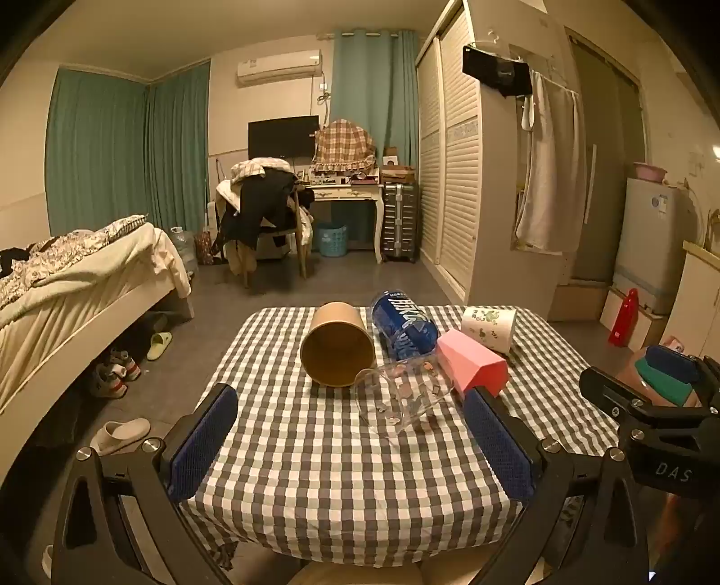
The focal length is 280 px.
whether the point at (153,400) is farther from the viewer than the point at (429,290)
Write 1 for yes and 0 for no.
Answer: 0
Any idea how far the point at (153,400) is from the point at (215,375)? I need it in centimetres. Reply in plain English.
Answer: They're about 91.8 cm apart.
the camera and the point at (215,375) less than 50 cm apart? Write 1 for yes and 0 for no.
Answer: 1
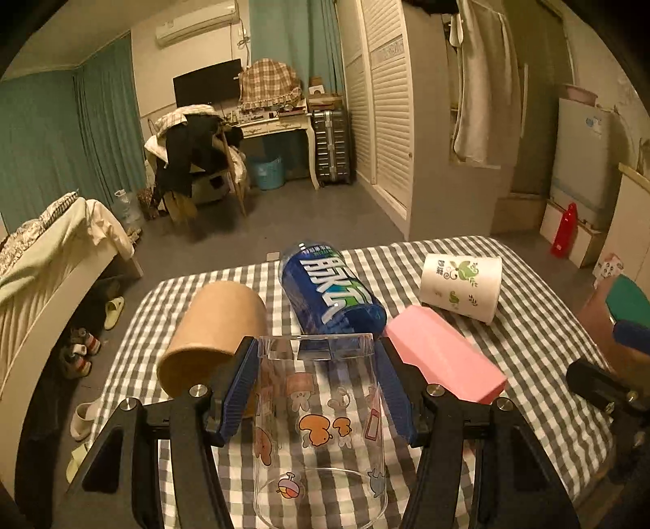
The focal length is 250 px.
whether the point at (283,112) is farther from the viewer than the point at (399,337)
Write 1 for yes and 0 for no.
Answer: 1
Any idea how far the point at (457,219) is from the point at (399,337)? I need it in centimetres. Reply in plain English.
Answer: They're about 135.3 cm apart.
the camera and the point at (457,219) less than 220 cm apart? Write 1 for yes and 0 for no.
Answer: 1
